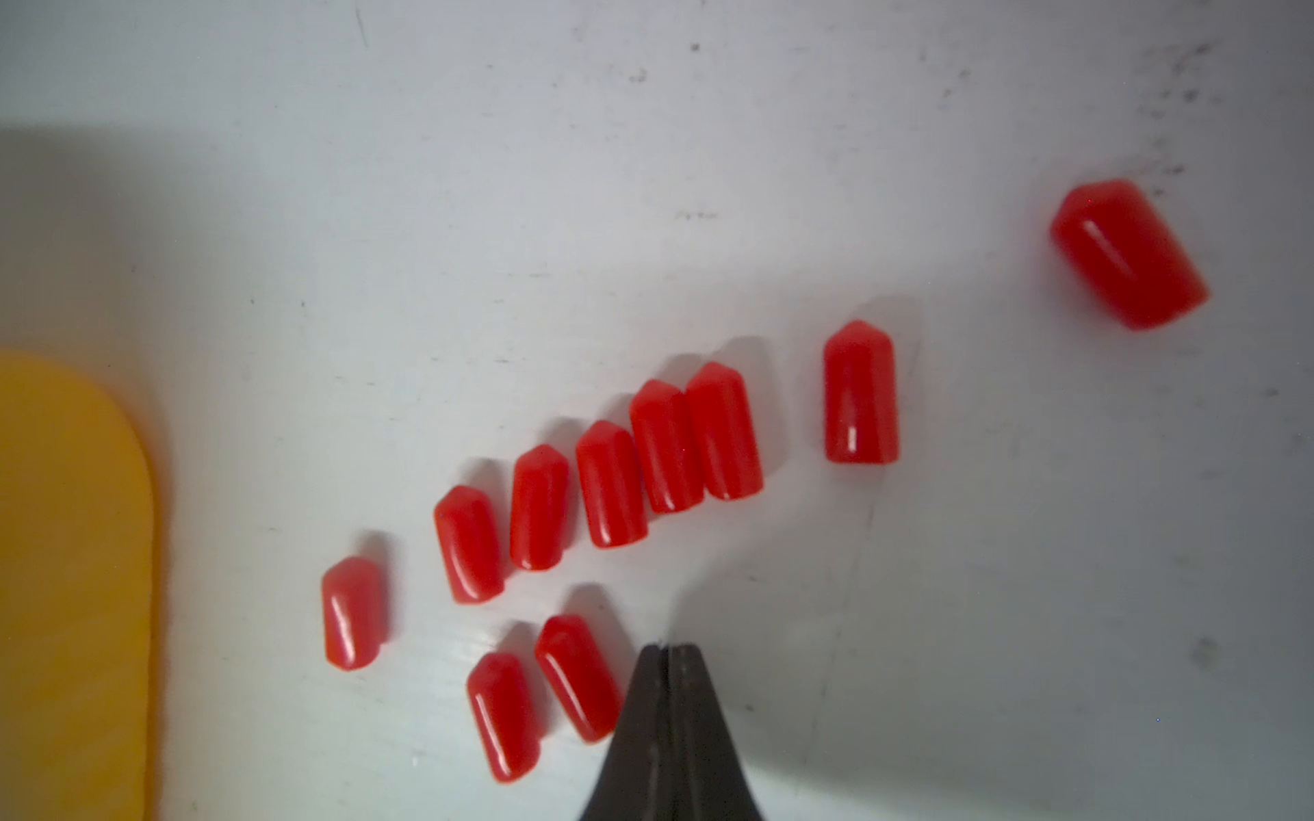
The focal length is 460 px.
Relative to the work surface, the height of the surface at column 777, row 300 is 0 mm.
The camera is 95 mm above the work surface.
